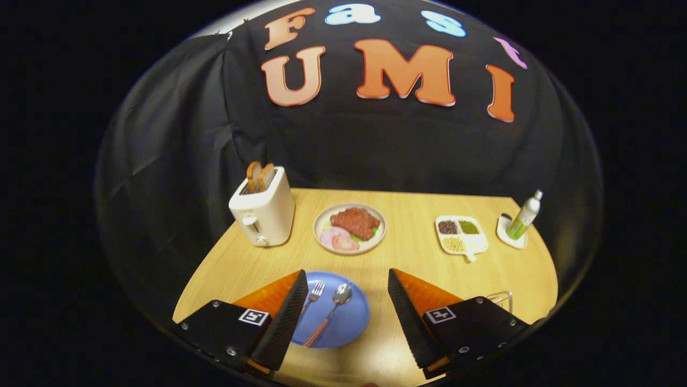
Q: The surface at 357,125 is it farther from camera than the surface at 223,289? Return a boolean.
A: True
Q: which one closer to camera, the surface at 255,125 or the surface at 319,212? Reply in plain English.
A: That's the surface at 319,212.
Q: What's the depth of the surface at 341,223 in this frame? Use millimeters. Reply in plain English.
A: Depth: 503mm.
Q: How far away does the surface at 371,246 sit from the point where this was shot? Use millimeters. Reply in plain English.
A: Close to 414mm.
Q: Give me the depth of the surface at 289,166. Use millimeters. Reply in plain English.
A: I'd say 811mm.
